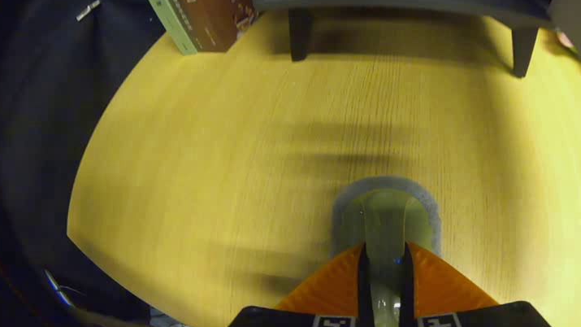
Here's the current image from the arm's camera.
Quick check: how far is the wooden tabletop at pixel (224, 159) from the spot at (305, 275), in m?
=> 0.083 meters.
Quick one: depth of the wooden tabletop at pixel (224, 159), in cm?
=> 15.3 centimeters.
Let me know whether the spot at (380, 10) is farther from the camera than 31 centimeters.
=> No.
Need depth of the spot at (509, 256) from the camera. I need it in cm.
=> 8.8 centimeters.
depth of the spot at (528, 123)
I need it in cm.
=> 10.4 centimeters.
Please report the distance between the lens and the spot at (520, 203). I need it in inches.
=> 3.7 inches.
